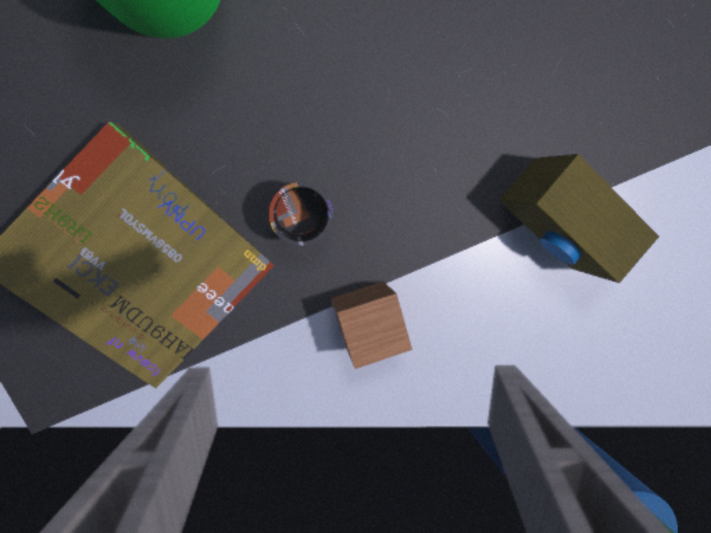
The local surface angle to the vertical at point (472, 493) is 0 degrees.
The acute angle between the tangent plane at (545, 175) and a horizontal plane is 90 degrees.
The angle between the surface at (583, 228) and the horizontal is 0 degrees.
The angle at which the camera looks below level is 77 degrees.
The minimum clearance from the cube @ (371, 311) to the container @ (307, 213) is 45 millimetres.
